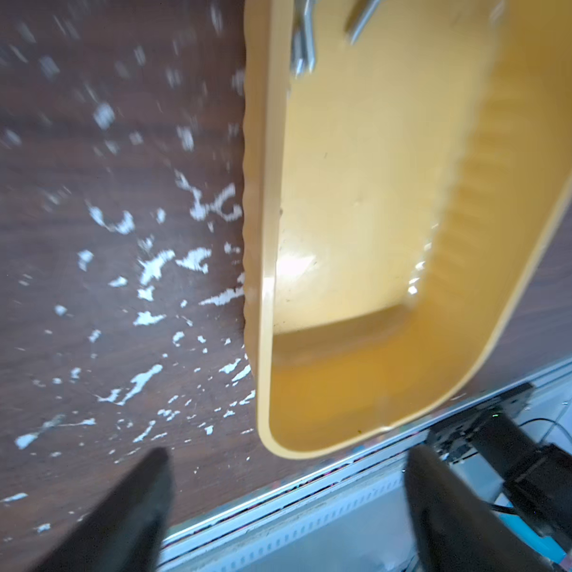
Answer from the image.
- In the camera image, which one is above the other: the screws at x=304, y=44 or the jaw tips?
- the screws at x=304, y=44
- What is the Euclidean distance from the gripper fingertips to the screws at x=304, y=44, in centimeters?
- 15.6 centimeters
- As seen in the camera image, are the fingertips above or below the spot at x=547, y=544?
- above
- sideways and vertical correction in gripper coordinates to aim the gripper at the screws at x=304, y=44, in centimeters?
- right 0.9 centimeters; up 11.2 centimeters
